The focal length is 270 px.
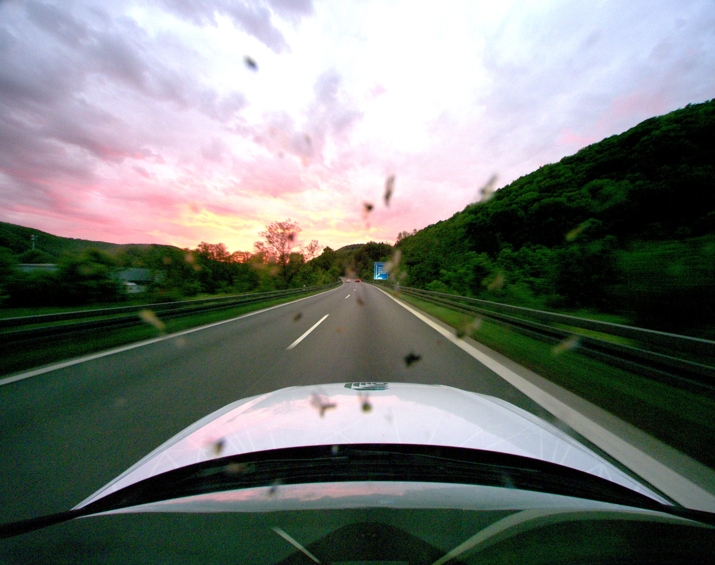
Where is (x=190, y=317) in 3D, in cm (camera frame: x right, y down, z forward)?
(-659, 138, 1026)

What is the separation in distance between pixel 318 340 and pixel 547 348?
5.08 m

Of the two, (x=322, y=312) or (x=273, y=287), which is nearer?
(x=322, y=312)

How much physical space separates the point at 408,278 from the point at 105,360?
57425mm

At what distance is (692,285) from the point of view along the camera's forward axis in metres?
9.18

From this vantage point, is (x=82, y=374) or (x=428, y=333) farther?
(x=428, y=333)

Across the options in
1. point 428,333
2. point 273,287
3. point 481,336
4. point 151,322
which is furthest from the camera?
point 273,287

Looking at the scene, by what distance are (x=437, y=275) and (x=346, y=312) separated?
1263 inches

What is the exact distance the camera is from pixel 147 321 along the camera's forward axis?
8.12 meters

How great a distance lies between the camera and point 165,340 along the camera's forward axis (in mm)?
7454

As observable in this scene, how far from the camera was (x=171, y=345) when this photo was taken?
6.78 metres

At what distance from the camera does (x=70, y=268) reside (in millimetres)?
49907

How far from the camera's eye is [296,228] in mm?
48431

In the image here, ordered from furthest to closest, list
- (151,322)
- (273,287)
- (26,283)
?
(26,283) > (273,287) > (151,322)

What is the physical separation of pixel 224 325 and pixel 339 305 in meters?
8.24

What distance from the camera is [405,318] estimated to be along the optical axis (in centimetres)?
1074

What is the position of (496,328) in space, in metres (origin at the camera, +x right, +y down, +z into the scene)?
(3.19, 1.12, 6.38)

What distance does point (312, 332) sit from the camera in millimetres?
8260

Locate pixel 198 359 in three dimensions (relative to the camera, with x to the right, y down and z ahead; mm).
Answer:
(-3327, 1564, 5427)

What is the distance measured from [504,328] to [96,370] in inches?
328

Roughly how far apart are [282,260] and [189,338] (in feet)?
142

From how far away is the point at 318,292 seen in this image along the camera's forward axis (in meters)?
35.9

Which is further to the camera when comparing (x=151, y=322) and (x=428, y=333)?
(x=151, y=322)
